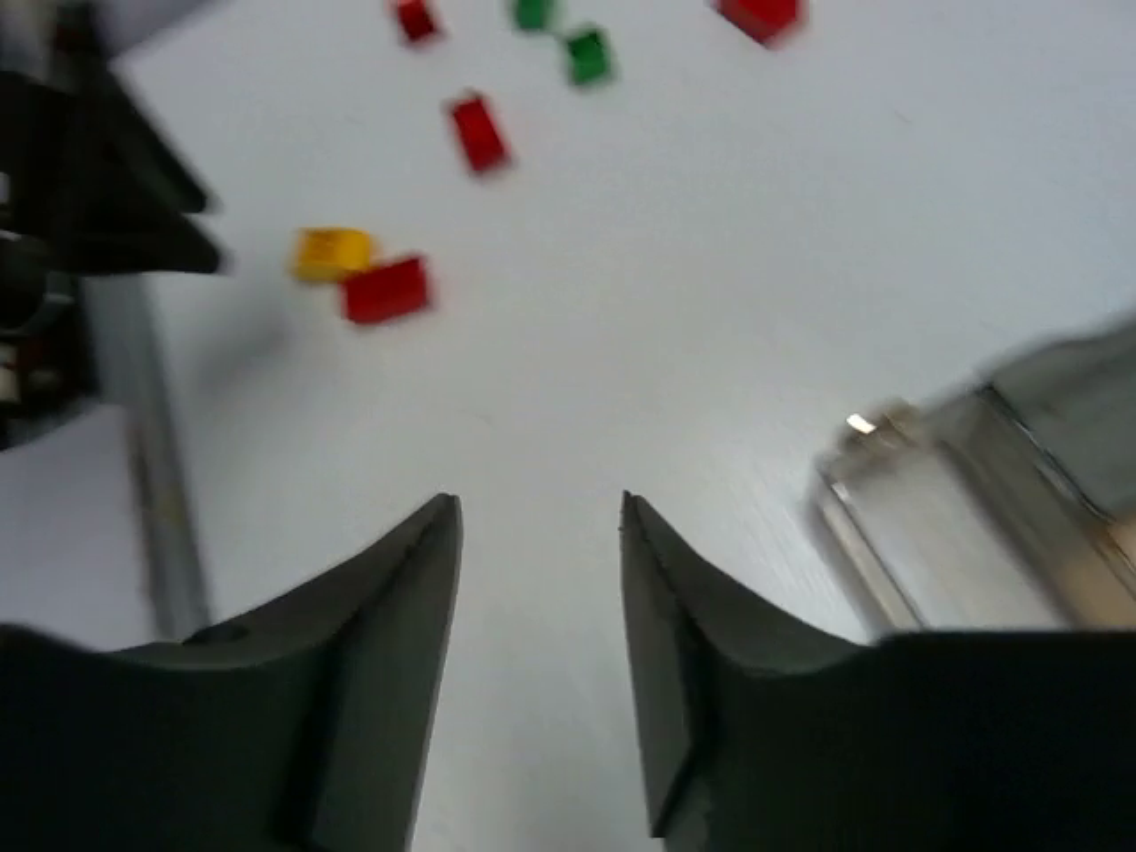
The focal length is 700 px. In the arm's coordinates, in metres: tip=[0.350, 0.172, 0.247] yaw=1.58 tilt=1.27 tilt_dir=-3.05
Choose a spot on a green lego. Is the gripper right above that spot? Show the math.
Green lego: pixel (590, 63)
Going straight down, the gripper lands at: (667, 629)
Offset right in the image: about -0.035 m
Offset up in the image: about 0.387 m
Image right, in the arm's axes = (cos(yaw), sin(yaw)) = (cos(1.58), sin(1.58)) = (-0.009, 1.000)
Image up, in the arm's axes = (-sin(yaw), cos(yaw)) = (-1.000, -0.009)
Move = offset right * image right + offset up * image up = -0.035 * (-0.009, 1.000) + 0.387 * (-1.000, -0.009) = (-0.387, -0.038) m
New position = tip + move = (0.350, 0.172) + (-0.387, -0.038) = (-0.037, 0.134) m
Distance to move = sqrt((-0.387)^2 + (-0.038)^2) = 0.389 m
Lined up (within 0.02 m)? 0.389 >= 0.02, so no
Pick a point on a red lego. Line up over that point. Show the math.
Red lego: pixel (387, 291)
Going straight down, the gripper lands at: (667, 629)
Offset right in the image: about -0.172 m
Offset up in the image: about 0.217 m
Image right, in the arm's axes = (cos(yaw), sin(yaw)) = (cos(1.58), sin(1.58)) = (-0.009, 1.000)
Image up, in the arm's axes = (-sin(yaw), cos(yaw)) = (-1.000, -0.009)
Move = offset right * image right + offset up * image up = -0.172 * (-0.009, 1.000) + 0.217 * (-1.000, -0.009) = (-0.215, -0.174) m
New position = tip + move = (0.350, 0.172) + (-0.215, -0.174) = (0.135, -0.002) m
Distance to move = sqrt((-0.215)^2 + (-0.174)^2) = 0.277 m
Already lined up (within 0.02 m)? 0.277 >= 0.02, so no
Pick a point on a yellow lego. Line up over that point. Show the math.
Yellow lego: pixel (332, 252)
Going straight down, the gripper lands at: (667, 629)
Offset right in the image: about -0.222 m
Offset up in the image: about 0.258 m
Image right, in the arm's axes = (cos(yaw), sin(yaw)) = (cos(1.58), sin(1.58)) = (-0.009, 1.000)
Image up, in the arm's axes = (-sin(yaw), cos(yaw)) = (-1.000, -0.009)
Move = offset right * image right + offset up * image up = -0.222 * (-0.009, 1.000) + 0.258 * (-1.000, -0.009) = (-0.256, -0.224) m
New position = tip + move = (0.350, 0.172) + (-0.256, -0.224) = (0.094, -0.052) m
Distance to move = sqrt((-0.256)^2 + (-0.224)^2) = 0.340 m
Already lined up (within 0.02 m)? 0.340 >= 0.02, so no
